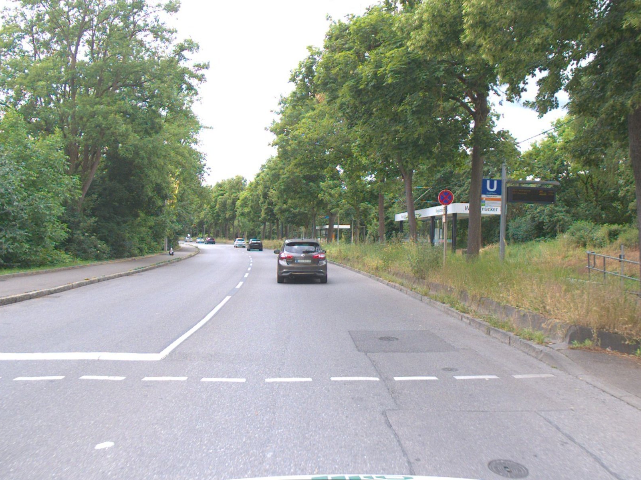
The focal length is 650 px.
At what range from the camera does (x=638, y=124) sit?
1074 centimetres

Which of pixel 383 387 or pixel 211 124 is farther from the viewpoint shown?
pixel 211 124

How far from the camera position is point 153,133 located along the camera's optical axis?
128ft

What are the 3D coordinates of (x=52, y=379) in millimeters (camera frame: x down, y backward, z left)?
(1501, -7376, 3038)

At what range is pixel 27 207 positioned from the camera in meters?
25.2

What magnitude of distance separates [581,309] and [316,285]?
45.3 ft

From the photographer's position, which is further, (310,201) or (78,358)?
(310,201)

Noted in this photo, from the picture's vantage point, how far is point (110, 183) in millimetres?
37231

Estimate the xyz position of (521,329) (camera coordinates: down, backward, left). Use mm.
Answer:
(1294, -9738, -3036)

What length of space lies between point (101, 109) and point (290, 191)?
22.5 metres

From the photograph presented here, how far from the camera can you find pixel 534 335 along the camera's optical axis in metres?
9.23

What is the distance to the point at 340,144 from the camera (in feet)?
107

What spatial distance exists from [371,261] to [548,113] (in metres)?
16.9

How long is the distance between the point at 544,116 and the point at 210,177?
60.7 m

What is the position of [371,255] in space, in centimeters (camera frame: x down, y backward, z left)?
(66, -2927, -231)

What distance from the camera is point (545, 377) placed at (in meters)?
7.34

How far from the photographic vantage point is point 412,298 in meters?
17.4

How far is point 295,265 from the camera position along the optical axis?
2173 cm

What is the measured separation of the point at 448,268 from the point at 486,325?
580 centimetres

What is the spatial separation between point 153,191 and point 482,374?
36.8m

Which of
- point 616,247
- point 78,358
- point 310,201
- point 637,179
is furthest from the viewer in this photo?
point 310,201

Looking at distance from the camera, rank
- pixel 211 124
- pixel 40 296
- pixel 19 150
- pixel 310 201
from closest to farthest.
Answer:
pixel 40 296 < pixel 19 150 < pixel 211 124 < pixel 310 201

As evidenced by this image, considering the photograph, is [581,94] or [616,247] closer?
[581,94]
